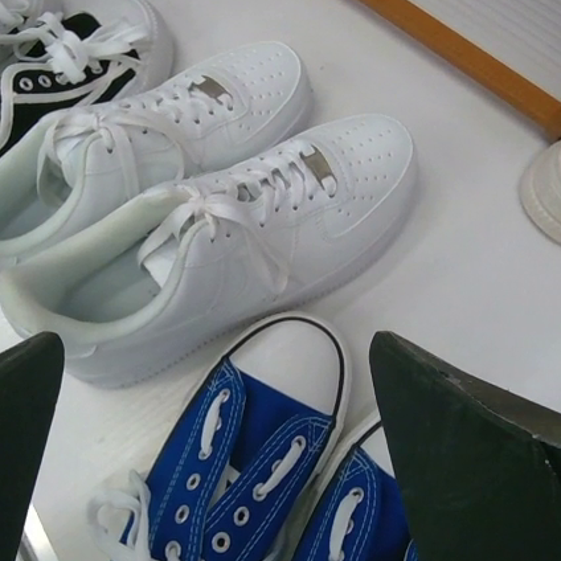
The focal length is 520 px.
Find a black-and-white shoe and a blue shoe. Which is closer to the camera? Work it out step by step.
Black-and-white shoe: at (8, 81), depth ≈ 34.0 cm
Blue shoe: at (258, 429), depth ≈ 29.1 cm
Compare the depths: 29.1 < 34.0
Answer: blue shoe
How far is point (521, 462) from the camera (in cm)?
7.6
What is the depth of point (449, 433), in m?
0.100
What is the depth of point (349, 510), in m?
0.267
